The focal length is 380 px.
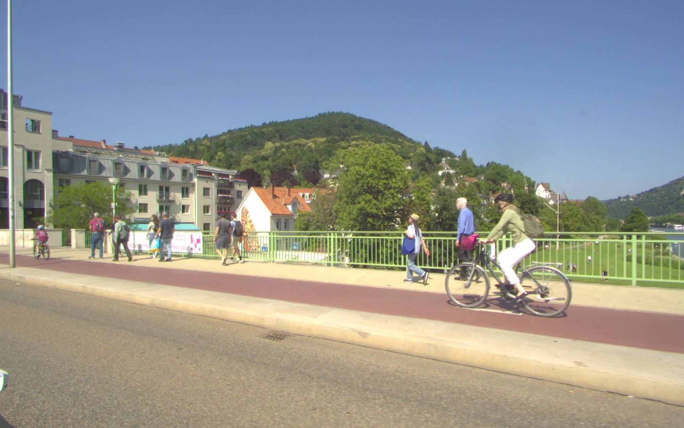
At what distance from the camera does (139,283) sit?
896 cm

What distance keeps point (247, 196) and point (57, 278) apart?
158 ft

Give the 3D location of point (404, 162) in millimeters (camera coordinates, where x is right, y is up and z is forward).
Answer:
(6488, 5145, 39326)

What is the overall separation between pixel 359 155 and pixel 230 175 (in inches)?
1425

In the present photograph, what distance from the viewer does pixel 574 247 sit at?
814cm

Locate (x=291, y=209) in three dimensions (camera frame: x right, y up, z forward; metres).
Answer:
(-8.05, 0.69, 59.99)

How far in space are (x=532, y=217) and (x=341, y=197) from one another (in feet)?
122

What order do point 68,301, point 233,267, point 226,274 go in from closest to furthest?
1. point 68,301
2. point 226,274
3. point 233,267

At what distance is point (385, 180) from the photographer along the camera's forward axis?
111ft

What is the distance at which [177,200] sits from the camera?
58615 mm

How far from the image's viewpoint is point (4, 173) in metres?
42.5

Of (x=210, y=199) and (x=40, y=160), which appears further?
(x=210, y=199)

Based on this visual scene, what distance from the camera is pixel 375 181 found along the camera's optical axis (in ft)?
110

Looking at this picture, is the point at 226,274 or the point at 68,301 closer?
the point at 68,301

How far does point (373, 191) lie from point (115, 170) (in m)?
38.1

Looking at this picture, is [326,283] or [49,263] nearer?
[326,283]

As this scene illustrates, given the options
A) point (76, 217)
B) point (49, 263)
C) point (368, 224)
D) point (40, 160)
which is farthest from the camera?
point (40, 160)

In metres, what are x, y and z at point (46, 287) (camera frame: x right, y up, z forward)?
(-7.56, -1.81, 9.63)

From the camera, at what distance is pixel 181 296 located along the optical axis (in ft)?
24.2

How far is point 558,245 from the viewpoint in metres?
8.16

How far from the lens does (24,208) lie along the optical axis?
4377cm

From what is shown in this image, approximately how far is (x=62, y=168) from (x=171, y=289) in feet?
169

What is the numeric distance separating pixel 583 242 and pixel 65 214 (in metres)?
48.3
